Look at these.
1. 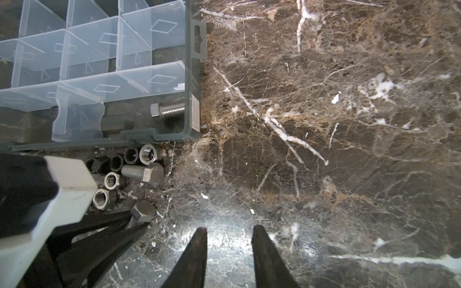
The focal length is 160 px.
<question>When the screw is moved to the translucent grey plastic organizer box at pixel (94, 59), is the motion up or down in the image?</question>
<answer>up</answer>
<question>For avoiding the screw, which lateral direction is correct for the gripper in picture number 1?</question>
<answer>right</answer>
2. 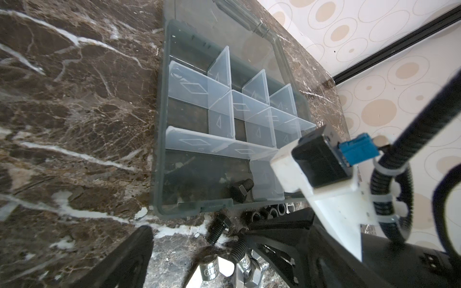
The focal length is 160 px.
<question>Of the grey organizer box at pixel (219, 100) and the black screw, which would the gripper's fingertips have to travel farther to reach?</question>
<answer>grey organizer box</answer>
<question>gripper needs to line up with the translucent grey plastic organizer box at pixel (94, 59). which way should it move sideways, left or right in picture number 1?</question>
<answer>left</answer>
